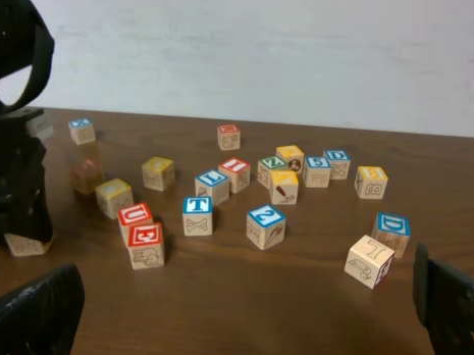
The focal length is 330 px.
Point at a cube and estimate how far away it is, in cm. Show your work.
Pixel: (198, 205)
Edge pixels: (197, 197), (197, 235)
Apparent size = 235 - 197 = 38 px
True size ≈ 4.0 cm
Depth = focal length · true size / apparent size = 330 · 4.0 / 38 = 34.7 cm
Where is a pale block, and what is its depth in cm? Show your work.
Pixel: (372, 179)
Edge pixels: (371, 166), (371, 198)
Apparent size = 198 - 166 = 32 px
True size ≈ 4.0 cm
Depth = focal length · true size / apparent size = 330 · 4.0 / 32 = 41.2 cm
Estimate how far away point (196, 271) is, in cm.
31.3
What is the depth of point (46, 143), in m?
0.527
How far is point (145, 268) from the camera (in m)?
0.314
